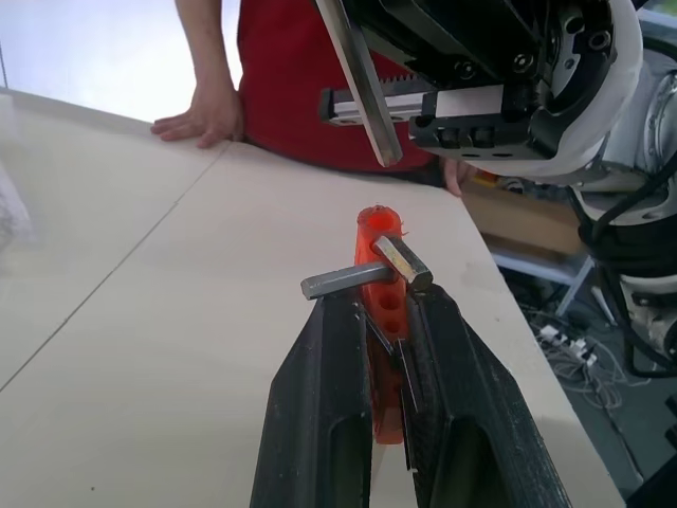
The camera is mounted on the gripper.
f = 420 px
- The point at (628, 259) — depth?
- 21.2 centimeters
- What's nearer the camera in this picture, the point at (456, 79) or the point at (324, 324)?
- The point at (324, 324)
- Is the hex key holder located at (381, 308) located more distant from the camera compared to the point at (614, 170)?
- No
- If you measured from the camera, would the point at (648, 266) or the point at (468, 372) be closer?
- The point at (468, 372)
- The point at (395, 340) — depth?
- 8.1 centimeters
- how far away is the hex key holder located at (381, 308) from the point at (628, 259)
- 18.7 centimeters
